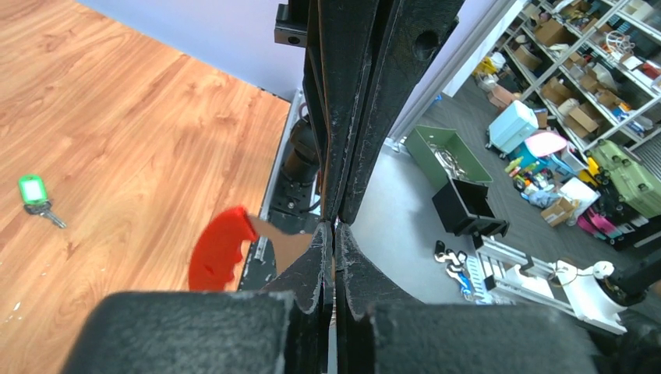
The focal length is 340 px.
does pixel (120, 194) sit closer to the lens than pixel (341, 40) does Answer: No.
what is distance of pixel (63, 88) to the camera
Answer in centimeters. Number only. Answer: 53.2
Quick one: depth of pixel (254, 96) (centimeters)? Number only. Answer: 76.6
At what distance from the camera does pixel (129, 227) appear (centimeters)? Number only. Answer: 44.7
